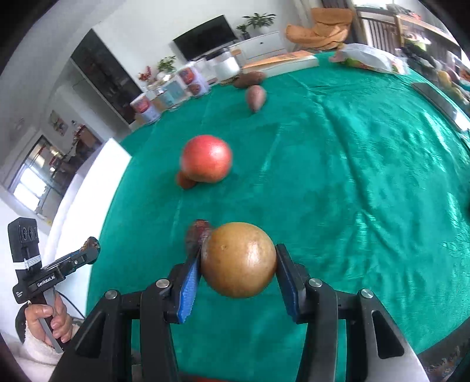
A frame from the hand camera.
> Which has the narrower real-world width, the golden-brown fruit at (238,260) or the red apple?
The golden-brown fruit.
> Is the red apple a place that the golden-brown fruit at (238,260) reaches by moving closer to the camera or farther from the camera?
Farther.
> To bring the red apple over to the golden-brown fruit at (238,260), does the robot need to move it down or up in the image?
Down.
